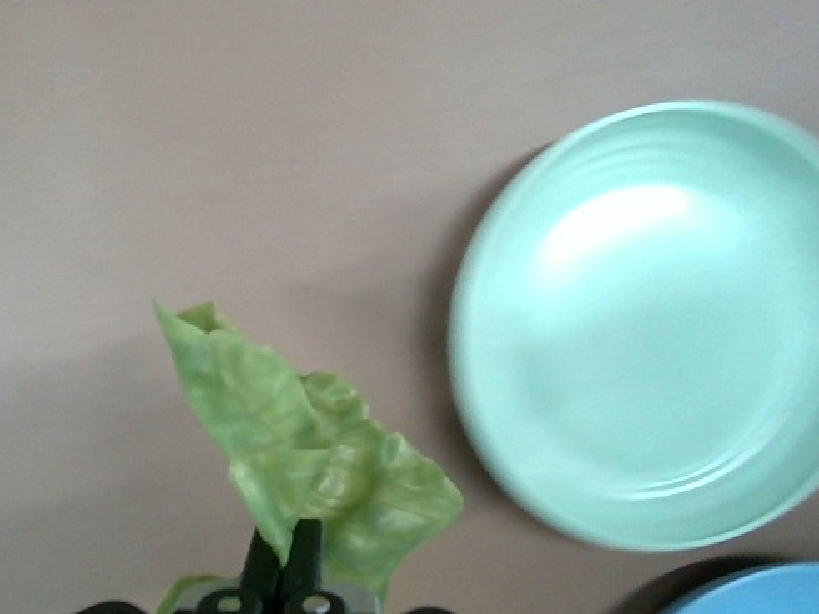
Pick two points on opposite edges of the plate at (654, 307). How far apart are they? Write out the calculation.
Actual span ≈ 19.3 cm
Opposite edges: (653, 105), (653, 549)
Apparent span = 549 - 105 = 444 px
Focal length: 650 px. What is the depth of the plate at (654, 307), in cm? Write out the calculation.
Distance from the camera = focal length × actual span / apparent span = 650 × 19.3 / 444 = 28.3 cm
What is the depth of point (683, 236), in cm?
29.2
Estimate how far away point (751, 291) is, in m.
0.30
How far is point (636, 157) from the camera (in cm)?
28.2
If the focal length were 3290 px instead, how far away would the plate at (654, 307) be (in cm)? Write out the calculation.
Distance from the camera = focal length × actual span / apparent span = 3290 × 19.3 / 444 = 143.0 cm
